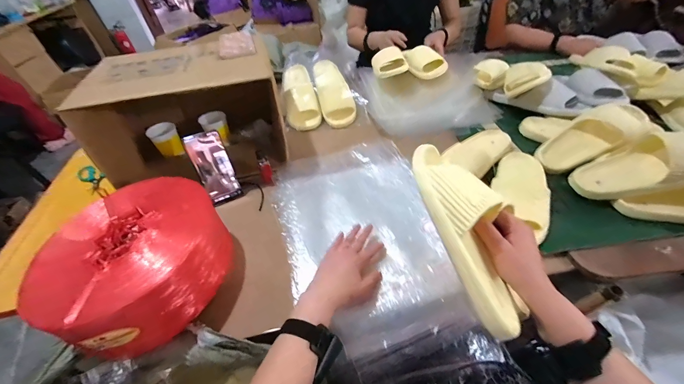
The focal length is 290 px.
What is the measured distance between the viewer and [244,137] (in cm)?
77.6

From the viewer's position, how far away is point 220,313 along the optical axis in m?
0.550

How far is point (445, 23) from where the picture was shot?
1.294 m

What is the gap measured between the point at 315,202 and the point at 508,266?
1.270 ft

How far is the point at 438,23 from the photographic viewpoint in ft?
4.254

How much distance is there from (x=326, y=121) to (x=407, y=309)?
61.8cm

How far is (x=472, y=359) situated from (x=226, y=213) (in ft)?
1.837

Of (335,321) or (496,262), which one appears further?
(335,321)

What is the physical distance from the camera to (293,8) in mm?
2377

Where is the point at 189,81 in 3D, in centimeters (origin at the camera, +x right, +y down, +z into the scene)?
(-33.3, -24.2, 64.1)

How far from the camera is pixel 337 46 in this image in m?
2.684

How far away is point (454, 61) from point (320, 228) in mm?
809

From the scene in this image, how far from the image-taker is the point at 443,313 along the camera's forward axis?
18.55 inches

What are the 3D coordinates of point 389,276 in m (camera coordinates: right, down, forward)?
(0.083, 0.148, 0.515)

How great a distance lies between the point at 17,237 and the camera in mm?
709

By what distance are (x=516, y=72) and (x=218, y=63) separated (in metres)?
0.819

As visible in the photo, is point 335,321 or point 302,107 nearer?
point 335,321

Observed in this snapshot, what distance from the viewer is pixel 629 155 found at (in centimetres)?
62.7

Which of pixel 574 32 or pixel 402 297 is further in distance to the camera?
pixel 574 32

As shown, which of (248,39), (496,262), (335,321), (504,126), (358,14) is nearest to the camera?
(496,262)

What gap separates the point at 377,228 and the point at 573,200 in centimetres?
42.2

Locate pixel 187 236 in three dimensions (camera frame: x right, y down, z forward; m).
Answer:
(-0.276, 0.080, 0.522)

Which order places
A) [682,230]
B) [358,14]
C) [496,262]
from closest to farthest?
1. [496,262]
2. [682,230]
3. [358,14]
